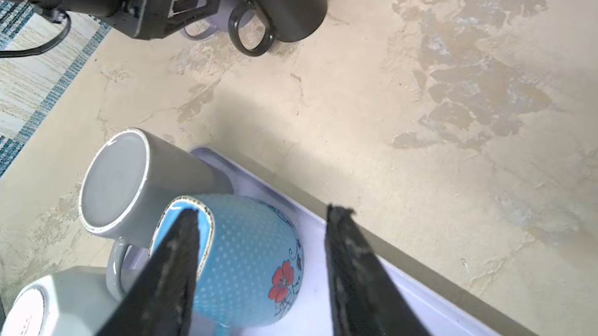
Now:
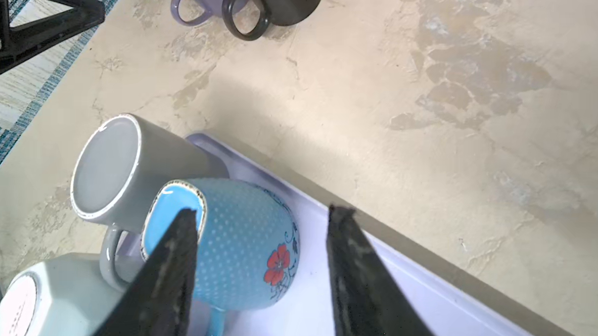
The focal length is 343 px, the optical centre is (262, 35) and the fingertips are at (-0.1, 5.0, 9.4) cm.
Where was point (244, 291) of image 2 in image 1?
[249, 307]
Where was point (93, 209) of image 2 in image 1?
[102, 223]
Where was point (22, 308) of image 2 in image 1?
[29, 321]
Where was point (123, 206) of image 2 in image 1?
[131, 221]
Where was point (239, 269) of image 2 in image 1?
[245, 285]
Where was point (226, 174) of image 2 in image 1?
[231, 190]
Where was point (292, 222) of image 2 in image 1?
[296, 238]
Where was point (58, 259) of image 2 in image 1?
[64, 273]
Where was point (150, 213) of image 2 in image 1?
[158, 228]
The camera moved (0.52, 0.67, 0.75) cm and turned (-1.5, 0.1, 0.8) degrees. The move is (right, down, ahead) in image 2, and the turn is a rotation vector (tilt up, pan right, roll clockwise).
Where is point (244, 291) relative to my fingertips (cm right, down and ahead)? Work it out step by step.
Same point in image 1: (249, 307)
Lens distortion: small
With the camera's turn undone = (249, 307) rotated by (1.5, -0.1, -0.8) degrees = (252, 293)
Shift in x = 252 - 244 = 8 px, too small to triangulate
Depth ≈ 22.6 cm
Right of the camera ≈ -1.1 cm
Down from the camera ≈ 15.8 cm
Offset = (right, down, depth) - fingertips = (-1.1, 15.8, 22.6) - (-0.1, 5.0, 9.4) = (-1.0, 10.8, 13.2) cm
Between the fingers? no
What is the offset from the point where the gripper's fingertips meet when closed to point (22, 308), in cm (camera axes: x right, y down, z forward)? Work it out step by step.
Same point in image 1: (29, 321)
Lens distortion: small
With the camera's turn undone = (29, 321) rotated by (1.5, -0.1, -0.8) degrees = (37, 310)
Shift in x = 37 - 22 = 15 px
Pixels from centre = 37 - 262 = -225 px
Depth = (focal length × move right - pixels from centre × move ahead) / shift = (343 × 0.52 - (-225) × 0.75) / 15 = (178.36 - (-168.75)) / 15 = 347.11 / 15 = 23.1 cm
Right of the camera ≈ -16.3 cm
Down from the camera ≈ 17.3 cm
Offset = (right, down, depth) - fingertips = (-16.3, 17.3, 23.1) - (-0.1, 5.0, 9.4) = (-16.2, 12.3, 13.7) cm
Between the fingers? no
